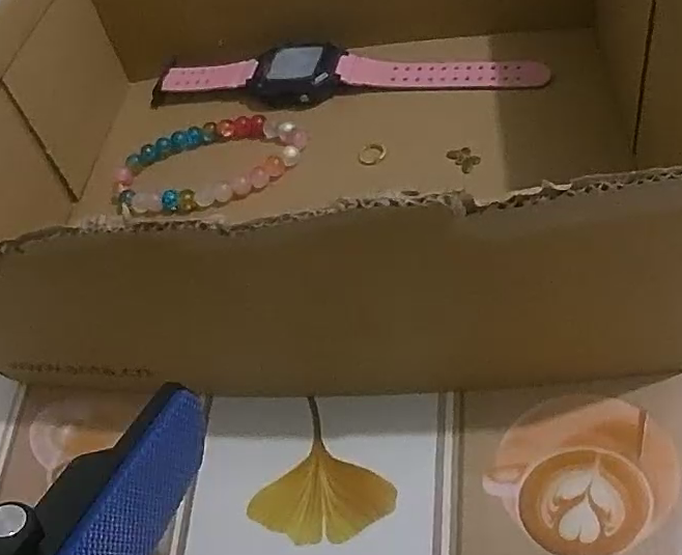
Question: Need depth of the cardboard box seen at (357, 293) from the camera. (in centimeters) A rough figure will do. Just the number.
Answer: 17

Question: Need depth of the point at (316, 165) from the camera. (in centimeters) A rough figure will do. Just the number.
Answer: 29

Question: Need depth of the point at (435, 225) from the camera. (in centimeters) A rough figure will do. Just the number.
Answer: 14

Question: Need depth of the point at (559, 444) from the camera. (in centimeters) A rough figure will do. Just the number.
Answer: 20

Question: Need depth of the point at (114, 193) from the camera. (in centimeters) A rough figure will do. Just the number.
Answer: 32

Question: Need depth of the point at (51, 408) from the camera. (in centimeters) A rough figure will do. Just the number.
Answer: 26

